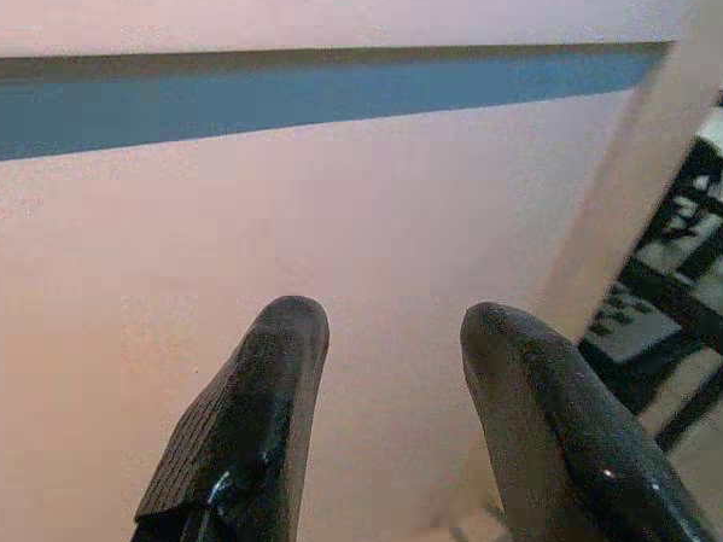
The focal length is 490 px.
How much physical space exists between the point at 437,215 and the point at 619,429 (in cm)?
28.9

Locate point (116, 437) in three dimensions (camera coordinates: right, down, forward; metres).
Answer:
(-0.166, 0.113, 0.328)

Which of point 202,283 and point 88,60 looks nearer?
point 88,60

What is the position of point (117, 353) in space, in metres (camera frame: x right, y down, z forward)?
(-0.143, 0.048, 0.285)

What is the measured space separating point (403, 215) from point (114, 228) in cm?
17.5

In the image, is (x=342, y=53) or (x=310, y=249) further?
(x=310, y=249)

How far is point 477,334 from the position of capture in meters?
0.10

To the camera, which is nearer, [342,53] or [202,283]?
[342,53]

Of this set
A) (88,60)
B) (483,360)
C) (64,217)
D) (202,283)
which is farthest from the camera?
(202,283)

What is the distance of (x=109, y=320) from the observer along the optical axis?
268mm

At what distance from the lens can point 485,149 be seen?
325 mm

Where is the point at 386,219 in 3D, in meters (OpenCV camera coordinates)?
(0.016, -0.034, 0.323)

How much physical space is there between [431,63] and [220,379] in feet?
0.77

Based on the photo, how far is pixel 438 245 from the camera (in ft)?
1.20

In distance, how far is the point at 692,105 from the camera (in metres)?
0.40

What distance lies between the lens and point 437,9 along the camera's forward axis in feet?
0.75

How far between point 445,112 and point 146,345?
225 millimetres

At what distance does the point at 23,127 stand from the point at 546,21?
0.26 metres

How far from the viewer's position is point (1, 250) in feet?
0.71

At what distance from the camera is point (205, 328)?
1.003 feet

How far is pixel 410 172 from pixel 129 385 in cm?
22.1

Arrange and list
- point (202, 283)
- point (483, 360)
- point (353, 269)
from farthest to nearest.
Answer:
point (353, 269)
point (202, 283)
point (483, 360)

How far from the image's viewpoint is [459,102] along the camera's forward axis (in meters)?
0.29
